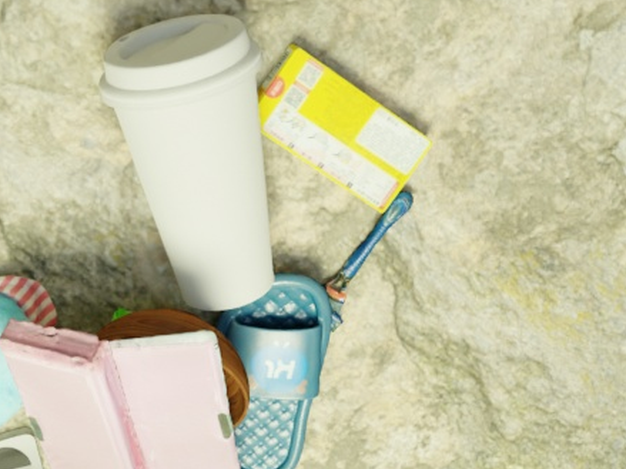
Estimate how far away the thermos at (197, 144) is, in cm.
107.1
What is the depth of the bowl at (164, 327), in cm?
110.6
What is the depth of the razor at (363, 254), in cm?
116.9
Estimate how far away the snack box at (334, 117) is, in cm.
111.8
